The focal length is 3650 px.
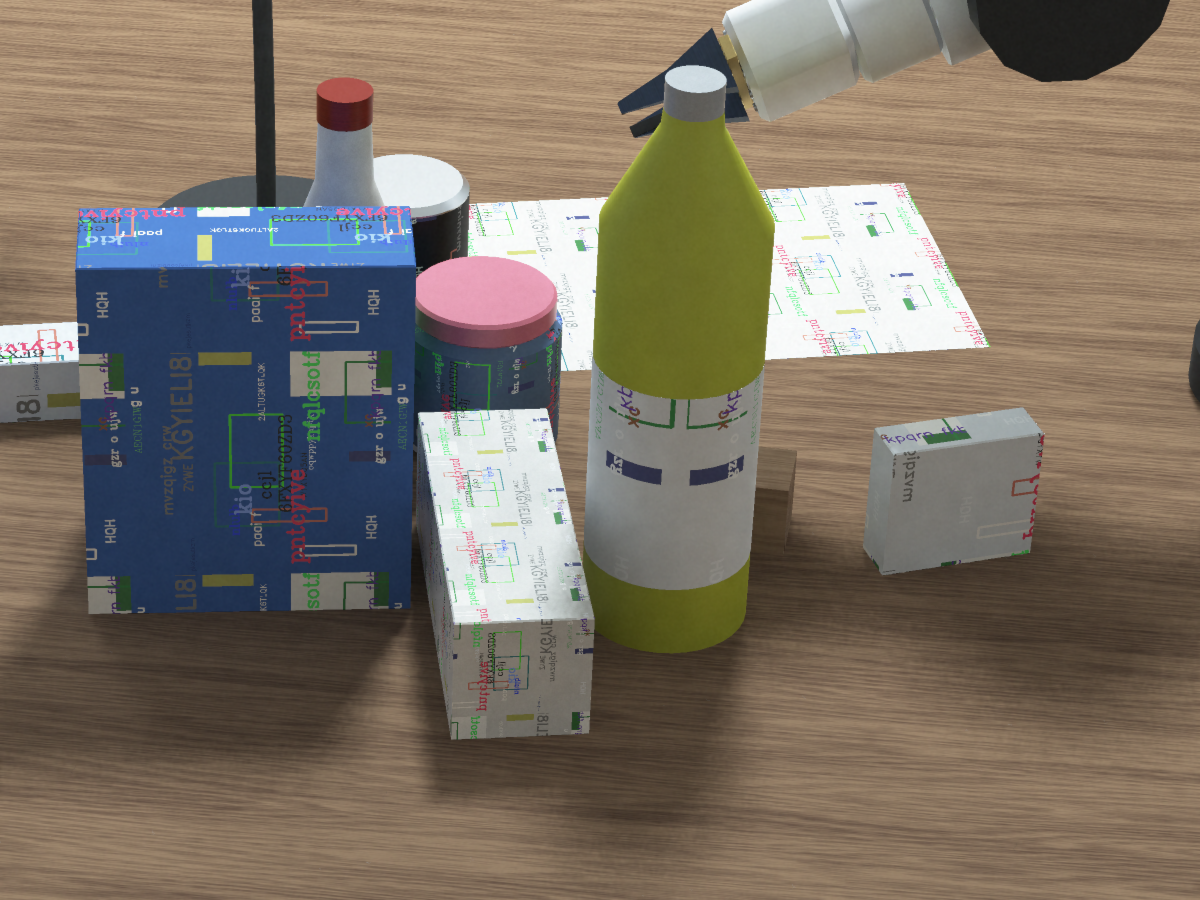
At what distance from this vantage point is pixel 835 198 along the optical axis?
2341mm

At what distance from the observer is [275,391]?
1.850 metres

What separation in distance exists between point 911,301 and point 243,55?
1.740 ft

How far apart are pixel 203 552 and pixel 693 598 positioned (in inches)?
10.07

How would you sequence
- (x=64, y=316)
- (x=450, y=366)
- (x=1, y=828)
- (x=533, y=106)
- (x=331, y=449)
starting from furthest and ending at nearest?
(x=533, y=106), (x=64, y=316), (x=450, y=366), (x=331, y=449), (x=1, y=828)

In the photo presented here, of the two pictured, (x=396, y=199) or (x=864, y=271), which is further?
(x=864, y=271)

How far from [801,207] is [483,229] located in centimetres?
20.7

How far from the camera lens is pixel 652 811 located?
1.790 meters

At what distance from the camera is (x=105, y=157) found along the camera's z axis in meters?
2.347

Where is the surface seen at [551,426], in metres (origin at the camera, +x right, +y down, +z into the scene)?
(-0.027, -0.013, 2.051)

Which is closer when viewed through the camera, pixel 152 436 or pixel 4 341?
pixel 152 436

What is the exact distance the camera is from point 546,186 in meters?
2.338

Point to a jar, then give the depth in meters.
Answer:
(486, 339), 1.995 meters

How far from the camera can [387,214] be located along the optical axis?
1.863 m

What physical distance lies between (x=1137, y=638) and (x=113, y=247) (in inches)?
22.67

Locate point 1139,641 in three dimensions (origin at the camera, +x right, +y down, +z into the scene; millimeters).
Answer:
(286, 101, 1932)

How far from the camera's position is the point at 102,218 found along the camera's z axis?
184.6 centimetres

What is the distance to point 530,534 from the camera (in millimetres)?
1864
